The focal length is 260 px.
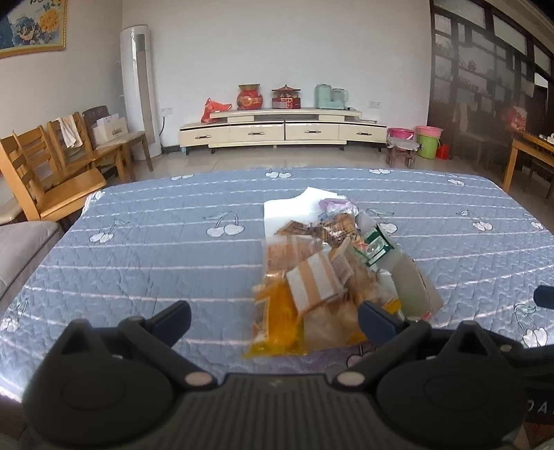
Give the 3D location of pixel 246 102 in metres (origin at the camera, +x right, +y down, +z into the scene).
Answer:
(-0.316, -1.464, 2.375)

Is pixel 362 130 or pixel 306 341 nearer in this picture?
pixel 306 341

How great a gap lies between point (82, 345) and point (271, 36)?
9.810 feet

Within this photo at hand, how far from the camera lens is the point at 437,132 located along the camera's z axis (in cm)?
237.3

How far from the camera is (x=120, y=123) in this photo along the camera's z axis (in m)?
1.852

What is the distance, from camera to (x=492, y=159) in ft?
7.898

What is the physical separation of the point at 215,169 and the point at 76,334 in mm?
2302

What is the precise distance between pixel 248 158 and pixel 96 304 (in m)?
2.317

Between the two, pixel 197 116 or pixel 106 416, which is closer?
pixel 106 416

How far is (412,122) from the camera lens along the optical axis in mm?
2575

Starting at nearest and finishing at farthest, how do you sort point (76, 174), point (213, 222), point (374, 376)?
point (374, 376) < point (213, 222) < point (76, 174)

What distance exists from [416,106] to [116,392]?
3409mm

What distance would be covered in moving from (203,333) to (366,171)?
582 mm

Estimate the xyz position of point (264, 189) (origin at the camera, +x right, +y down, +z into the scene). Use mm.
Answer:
(-27, -121, 557)

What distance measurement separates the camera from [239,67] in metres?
2.263

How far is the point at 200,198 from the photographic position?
53.8cm

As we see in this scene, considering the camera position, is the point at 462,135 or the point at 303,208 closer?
the point at 303,208

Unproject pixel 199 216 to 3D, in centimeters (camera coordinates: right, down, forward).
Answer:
(-14.4, -5.3, 46.8)

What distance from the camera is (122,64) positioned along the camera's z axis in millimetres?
1853

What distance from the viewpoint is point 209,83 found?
2344 millimetres

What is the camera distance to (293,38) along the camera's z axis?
2.081 meters

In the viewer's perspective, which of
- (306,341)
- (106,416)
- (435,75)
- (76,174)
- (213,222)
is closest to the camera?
(106,416)

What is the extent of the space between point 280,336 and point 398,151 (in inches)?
96.69
